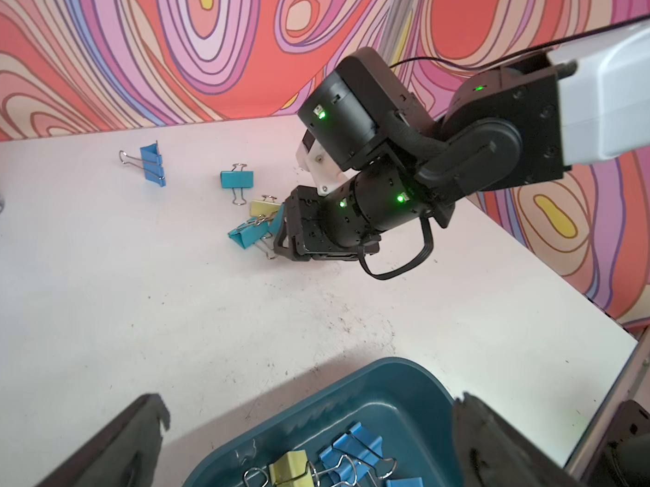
Prompt: How far away from the viewer does the spot at <333, 56> sit? Roughly is fine. Use a full sentence.
Response: Judging by eye, the spot at <333, 56> is 729 mm from the camera.

Prompt: In this picture, how far from the camera is the spot at <248, 161>? Roughly is fine. Use a full sentence.
Response: The spot at <248, 161> lies at roughly 556 mm from the camera.

Prompt: Can you tell how far the blue clip at <152, 163> is from the camera? Roughly is fine. Use a full sentence.
Response: The blue clip at <152, 163> has a depth from the camera of 431 mm.

Prompt: Depth comparison between the teal clip at <237, 178> and the spot at <207, 270>: which is farther? Use a full sentence.
Response: In this photo, of the teal clip at <237, 178> and the spot at <207, 270>, the more distant one is the teal clip at <237, 178>.

Prompt: Quick one: depth of the spot at <582, 268>? Roughly is fine. Use a full sentence.
Response: Seen from the camera, the spot at <582, 268> lies at a depth of 607 mm.

Prompt: Which one is more in the foreground, the spot at <599, 52> or the spot at <521, 197>? Use a full sentence.
Response: Measured from the camera, the closer of the spot at <599, 52> and the spot at <521, 197> is the spot at <599, 52>.

Prompt: Estimate depth: the spot at <114, 136>. Roughly is fine. Use a full sentence.
Response: From where the picture was taken, the spot at <114, 136> is about 504 mm away.

